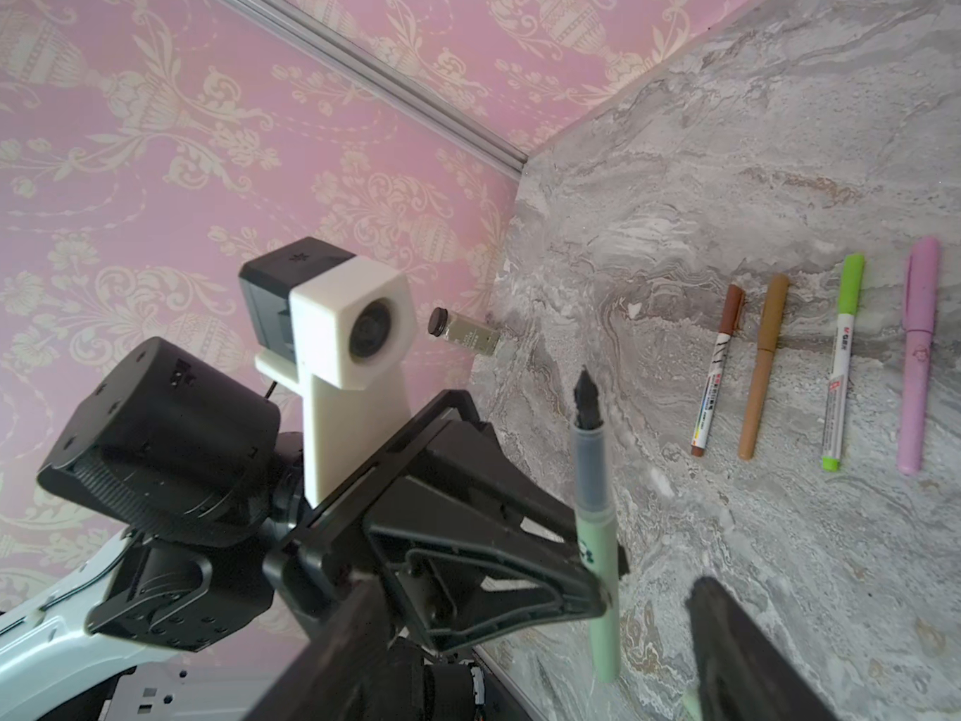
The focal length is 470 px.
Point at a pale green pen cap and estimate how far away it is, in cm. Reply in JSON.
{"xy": [851, 276], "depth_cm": 33.0}
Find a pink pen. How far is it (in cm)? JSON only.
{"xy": [921, 270], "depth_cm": 29.4}
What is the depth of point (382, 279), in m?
0.150
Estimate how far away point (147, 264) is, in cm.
64.7
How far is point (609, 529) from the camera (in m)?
0.133
